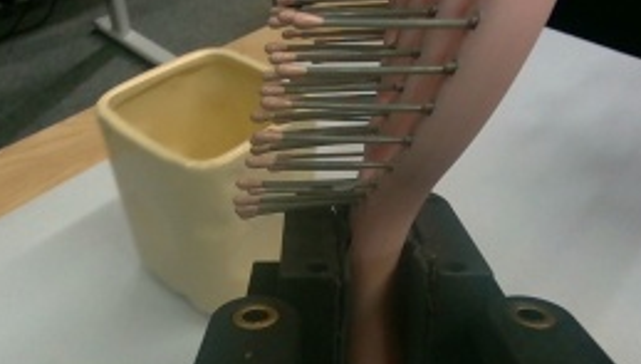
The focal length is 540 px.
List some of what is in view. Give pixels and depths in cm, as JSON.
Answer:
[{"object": "handle", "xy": [379, 328], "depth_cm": 8.6}, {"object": "bristles", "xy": [332, 78], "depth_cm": 8.3}]

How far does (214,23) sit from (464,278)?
1.99 meters

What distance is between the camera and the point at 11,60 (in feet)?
5.64

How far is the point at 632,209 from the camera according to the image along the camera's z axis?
374 mm

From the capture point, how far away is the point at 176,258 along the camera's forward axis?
0.27 m

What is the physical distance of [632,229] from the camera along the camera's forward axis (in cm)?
36.0

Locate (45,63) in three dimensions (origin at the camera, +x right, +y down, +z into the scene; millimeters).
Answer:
(-875, -376, 1715)

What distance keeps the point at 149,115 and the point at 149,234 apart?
0.06 metres

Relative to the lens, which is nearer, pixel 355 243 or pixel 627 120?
pixel 355 243

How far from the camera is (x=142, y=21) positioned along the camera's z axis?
1929mm

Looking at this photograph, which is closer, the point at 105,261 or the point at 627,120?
the point at 105,261

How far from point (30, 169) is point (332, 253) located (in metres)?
0.40

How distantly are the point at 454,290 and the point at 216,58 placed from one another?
23.7cm

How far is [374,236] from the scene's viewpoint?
0.279ft

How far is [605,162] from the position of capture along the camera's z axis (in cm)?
41.2

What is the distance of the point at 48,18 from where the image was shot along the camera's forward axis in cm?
193.2

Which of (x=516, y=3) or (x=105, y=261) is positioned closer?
(x=516, y=3)

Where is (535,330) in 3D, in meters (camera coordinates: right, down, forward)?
(0.028, 0.019, 0.068)
